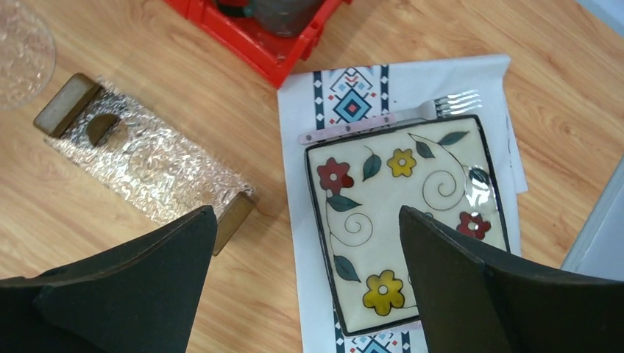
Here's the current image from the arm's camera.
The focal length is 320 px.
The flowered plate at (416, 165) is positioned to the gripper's right.
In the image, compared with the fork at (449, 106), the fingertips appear lower.
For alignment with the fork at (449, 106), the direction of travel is right.
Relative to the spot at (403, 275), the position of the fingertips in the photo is higher.
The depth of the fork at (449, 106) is 37.3 cm.
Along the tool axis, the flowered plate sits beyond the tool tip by 16.0 cm.
